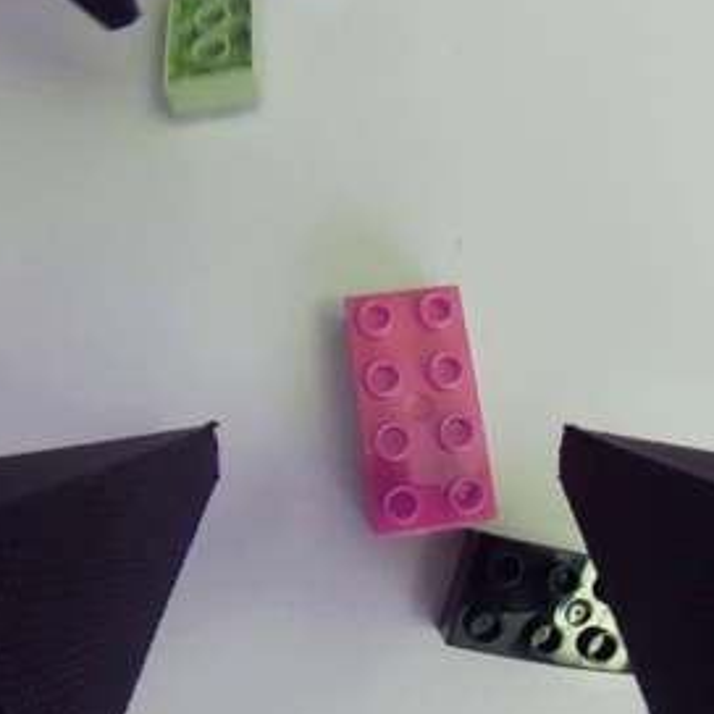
**To make the black brick at pixel (536,602)'s bounding box enclose the large red brick at pixel (421,405) as well, do you extend it on the left or right side?**
Left

**If crop_x is updated from the black brick at pixel (536,602)'s center x to the large red brick at pixel (421,405)'s center x, does the crop move toward the left or right?**
Left

